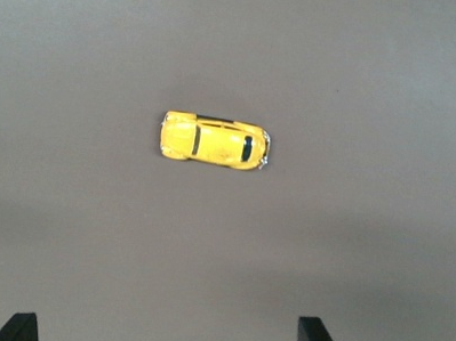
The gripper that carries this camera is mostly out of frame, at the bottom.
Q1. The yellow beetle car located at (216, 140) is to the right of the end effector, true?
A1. Yes

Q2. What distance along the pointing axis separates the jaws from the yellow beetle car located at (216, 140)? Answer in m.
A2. 0.266 m

